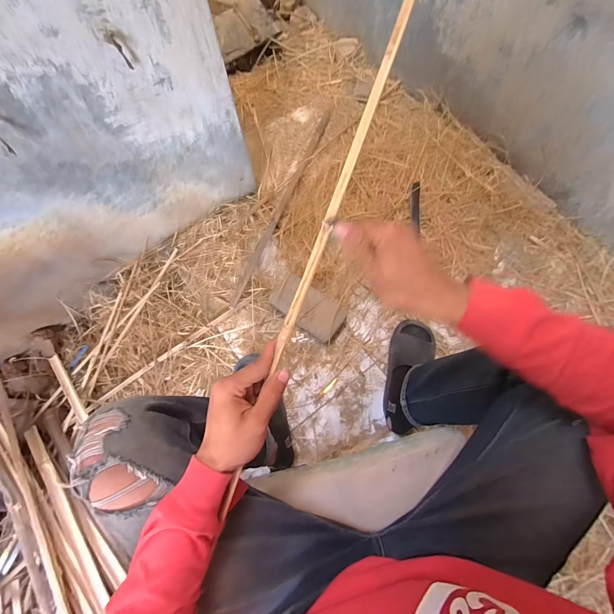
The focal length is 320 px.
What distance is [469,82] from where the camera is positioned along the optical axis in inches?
39.95

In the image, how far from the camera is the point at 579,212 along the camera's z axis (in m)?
0.988

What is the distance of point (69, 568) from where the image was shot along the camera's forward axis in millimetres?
736

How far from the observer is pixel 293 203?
3.423ft

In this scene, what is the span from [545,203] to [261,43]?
1174 millimetres

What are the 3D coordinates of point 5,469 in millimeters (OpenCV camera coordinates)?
(-729, 392, 773)

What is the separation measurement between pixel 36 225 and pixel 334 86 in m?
1.091

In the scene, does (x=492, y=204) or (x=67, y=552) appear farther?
(x=492, y=204)

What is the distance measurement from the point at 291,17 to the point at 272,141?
639mm

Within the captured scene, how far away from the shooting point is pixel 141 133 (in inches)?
26.99

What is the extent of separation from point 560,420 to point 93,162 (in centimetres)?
91.4

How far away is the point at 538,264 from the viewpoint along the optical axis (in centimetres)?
96.4

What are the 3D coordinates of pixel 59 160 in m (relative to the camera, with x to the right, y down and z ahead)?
(-0.482, -0.286, 0.624)

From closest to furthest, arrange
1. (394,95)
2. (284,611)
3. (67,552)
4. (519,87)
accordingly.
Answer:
(284,611)
(67,552)
(519,87)
(394,95)

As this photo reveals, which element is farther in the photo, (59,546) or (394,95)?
(394,95)

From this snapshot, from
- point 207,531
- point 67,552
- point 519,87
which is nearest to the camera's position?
point 207,531

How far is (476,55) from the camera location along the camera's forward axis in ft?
3.141

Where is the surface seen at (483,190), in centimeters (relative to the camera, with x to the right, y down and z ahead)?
(56.4, -37.2, 102.3)

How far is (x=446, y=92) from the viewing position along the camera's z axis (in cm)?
108.4

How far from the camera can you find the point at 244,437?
1.061 feet

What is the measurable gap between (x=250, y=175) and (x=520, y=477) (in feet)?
3.155

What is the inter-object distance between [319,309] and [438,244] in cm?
42.6

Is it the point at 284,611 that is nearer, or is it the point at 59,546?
the point at 284,611
